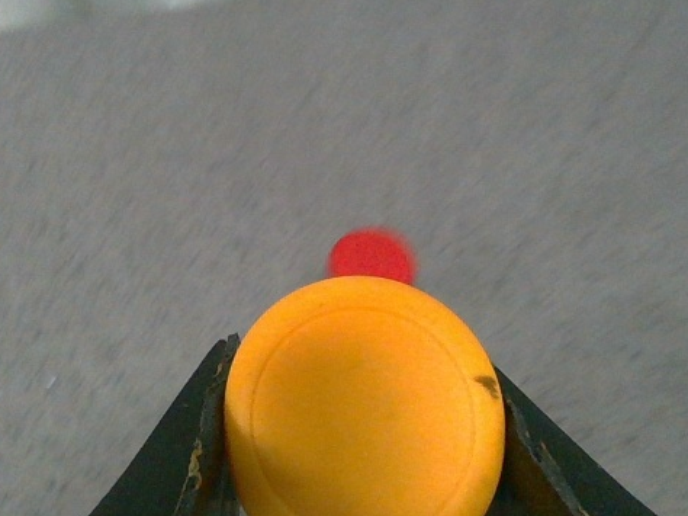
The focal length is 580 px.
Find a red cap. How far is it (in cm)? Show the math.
Position in the image: (369, 256)
Edges: (331, 250), (414, 257)
Span in the image = √((414 − 331)² + (257 − 250)²) = 83 px
True span ≈ 3.5 cm
Distance from the camera = focal length × true span / span in the image = 580 × 3.5 / 83 = 24.5 cm
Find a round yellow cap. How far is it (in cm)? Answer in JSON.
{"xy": [365, 417], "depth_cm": 7.7}
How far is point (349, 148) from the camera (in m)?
0.389
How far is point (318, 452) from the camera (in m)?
0.075
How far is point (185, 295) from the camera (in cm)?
32.5
